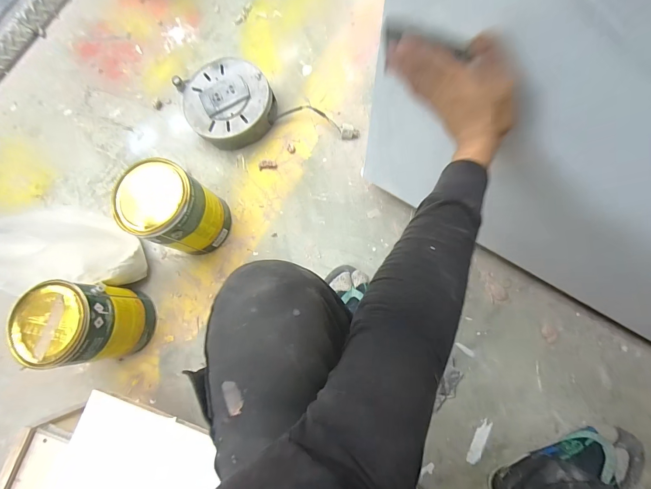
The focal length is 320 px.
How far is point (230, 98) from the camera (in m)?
0.808
